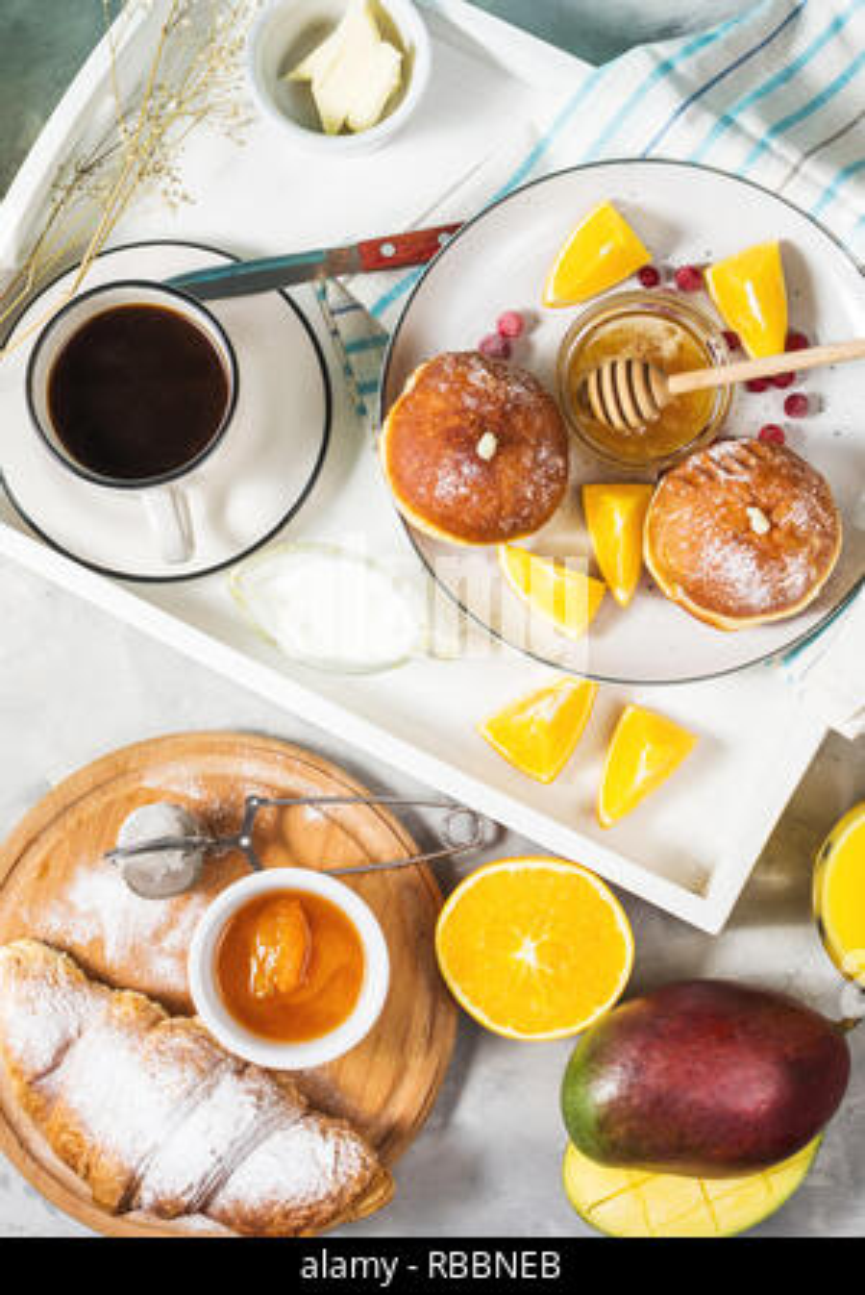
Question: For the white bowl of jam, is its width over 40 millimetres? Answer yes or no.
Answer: yes

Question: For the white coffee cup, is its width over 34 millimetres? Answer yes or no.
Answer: yes

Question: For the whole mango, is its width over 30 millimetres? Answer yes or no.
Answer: yes

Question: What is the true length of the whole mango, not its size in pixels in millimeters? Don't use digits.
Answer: one hundred fifteen millimetres

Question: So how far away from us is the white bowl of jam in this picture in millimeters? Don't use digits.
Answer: six hundred eighty-nine millimetres

